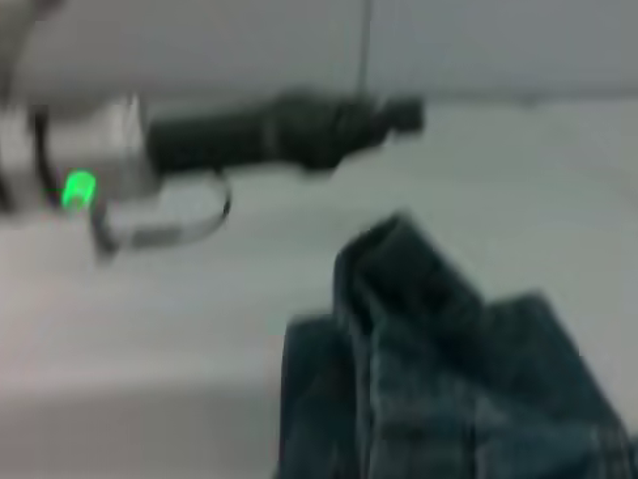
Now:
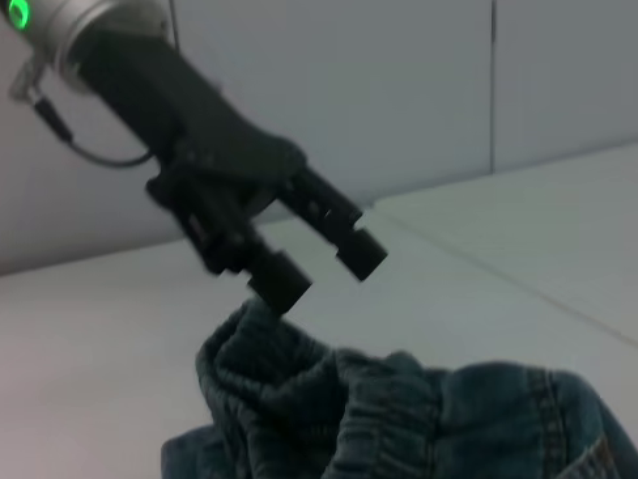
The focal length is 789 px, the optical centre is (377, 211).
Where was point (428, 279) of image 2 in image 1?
[579, 204]
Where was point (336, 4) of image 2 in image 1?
out of view
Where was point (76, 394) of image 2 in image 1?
[221, 242]
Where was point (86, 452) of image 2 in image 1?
[222, 304]
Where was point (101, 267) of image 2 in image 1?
hidden
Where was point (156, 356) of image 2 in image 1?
[298, 222]
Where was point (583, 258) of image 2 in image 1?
out of view
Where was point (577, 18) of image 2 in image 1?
out of view
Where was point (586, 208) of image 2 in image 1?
out of view
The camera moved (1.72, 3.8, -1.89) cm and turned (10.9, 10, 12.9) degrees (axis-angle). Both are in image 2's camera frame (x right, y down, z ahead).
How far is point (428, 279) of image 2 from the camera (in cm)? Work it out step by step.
Same point in image 1: (579, 204)
Lens distortion: small
Without the rotation = (579, 204) rotated by (-10.9, -10, -12.9) degrees = (450, 324)
Shift in y = 324 - 279 = 45 px
Pixels from centre = 324 - 211 = 113 px
Depth = (focal length × move down - pixels from centre × move ahead) / shift = (789 × 3.8 - 113 × (-1.89)) / 45 = (2998.2 - (-213.57)) / 45 = 3211.77 / 45 = 71.4 cm
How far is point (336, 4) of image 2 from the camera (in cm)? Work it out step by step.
Same point in image 1: out of view, so can't triangulate
Depth ≈ 86.2 cm
